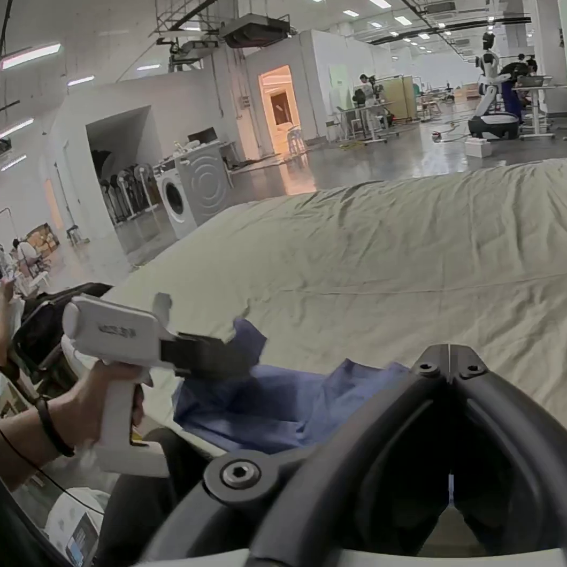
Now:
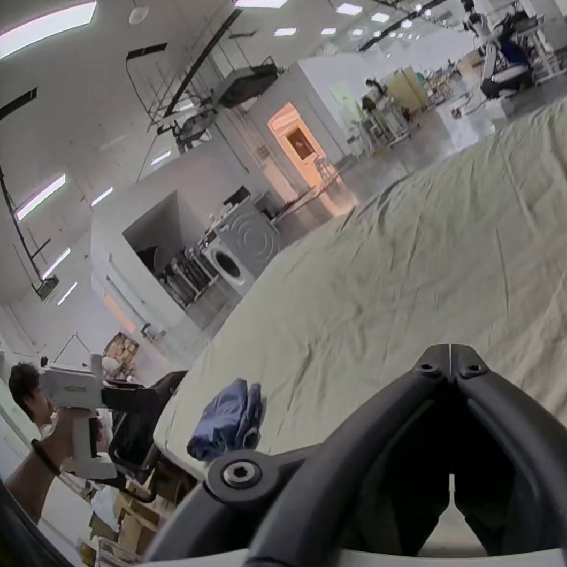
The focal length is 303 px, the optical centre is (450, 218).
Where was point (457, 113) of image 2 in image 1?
[437, 136]
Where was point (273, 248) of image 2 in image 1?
[222, 199]
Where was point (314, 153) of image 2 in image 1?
[291, 122]
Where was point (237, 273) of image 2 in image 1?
[179, 210]
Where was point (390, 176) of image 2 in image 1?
[355, 172]
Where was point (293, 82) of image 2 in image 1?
[299, 47]
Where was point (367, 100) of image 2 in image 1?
[359, 92]
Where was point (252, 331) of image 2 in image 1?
[190, 271]
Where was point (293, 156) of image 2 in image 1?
[270, 118]
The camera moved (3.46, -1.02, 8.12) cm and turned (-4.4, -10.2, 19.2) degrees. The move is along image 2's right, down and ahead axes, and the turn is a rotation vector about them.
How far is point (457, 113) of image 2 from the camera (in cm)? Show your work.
Match in image 1: (437, 136)
Lens distortion: small
Corrected for the turn = (437, 136) rotated by (4.4, 10.2, -19.2) degrees = (460, 111)
Shift in x = 460 − 457 = 3 px, too small to triangulate
Depth by eye ≈ 489.9 cm
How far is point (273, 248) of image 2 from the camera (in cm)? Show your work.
Match in image 1: (222, 199)
Lens distortion: too large to triangulate
Depth by eye ≈ 277.8 cm
